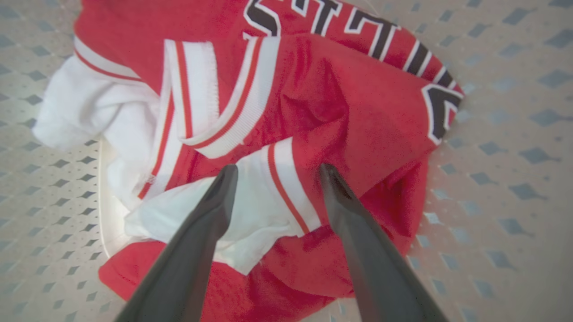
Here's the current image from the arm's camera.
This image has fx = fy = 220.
Question: What's the range from the camera to the point at <52, 225>?
a. 13.5 centimeters
b. 8.5 centimeters
Answer: a

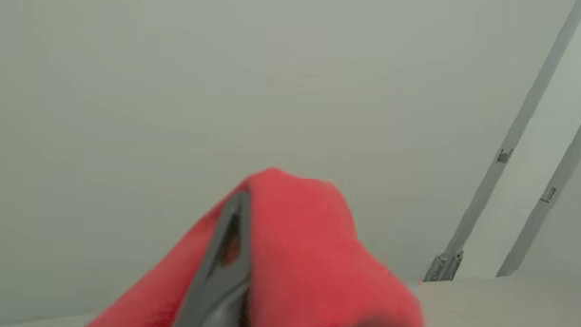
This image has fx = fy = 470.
Question: What's the range from the camera to the point at <129, 179>?
a. 109.7 centimeters
b. 30.6 centimeters
c. 16.1 centimeters
d. 57.9 centimeters
Answer: d

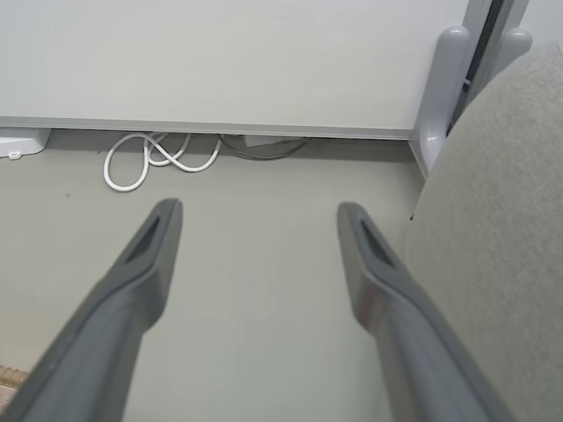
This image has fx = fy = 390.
Question: What's the range from the camera to the point at <107, 149>?
a. 214.0 centimeters
b. 69.6 centimeters
c. 147.1 centimeters
d. 101.2 centimeters
Answer: b

